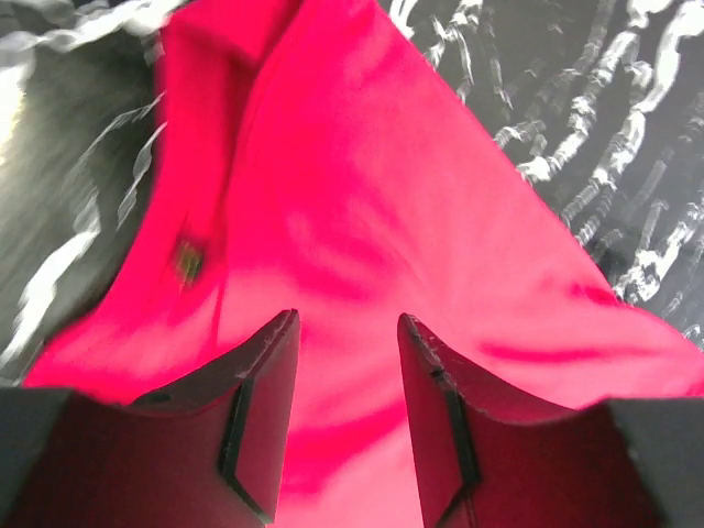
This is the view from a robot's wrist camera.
Centering the tool tip on the red cloth seen at <345, 197> calls for a sideways translation of 0.002 m to the left.
Along where the gripper points, the separation between its tips and the red cloth seen at <345, 197> is 0.058 m.
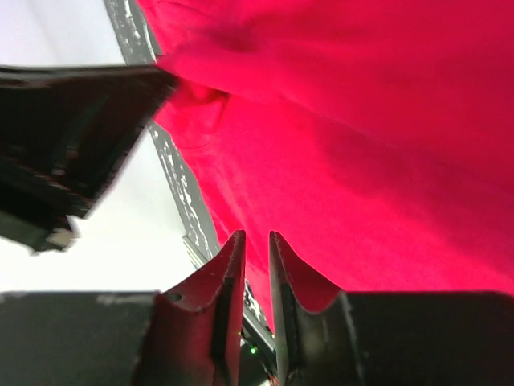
Centering the tool tip on the red cloth seen at <347, 148> calls for a sideways translation of 0.044 m to the right.
Along where the gripper points, the separation between its tips and the red cloth seen at <347, 148> is 0.033 m.
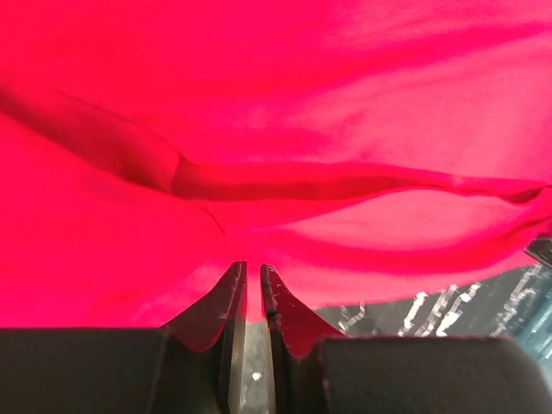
Centering the tool tip on the red cloth seen at <355, 147> calls for a sideways translation of 0.053 m to the right.
Along where the gripper points, the separation between its tips and the red cloth seen at <355, 147> is 0.073 m.
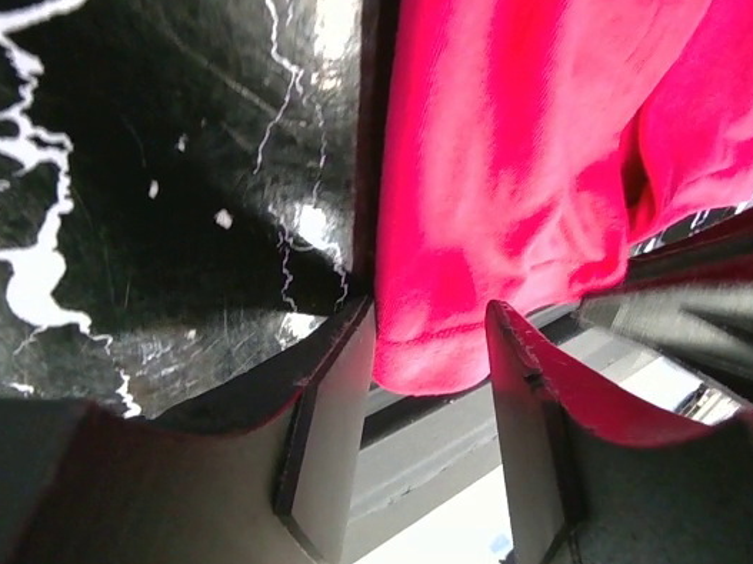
Centering the tool tip on the red cloth seen at <612, 49> calls for a sideways translation of 0.046 m to the right.
Along where the gripper points, the separation between its tips and the red cloth seen at <612, 49> is 0.043 m.
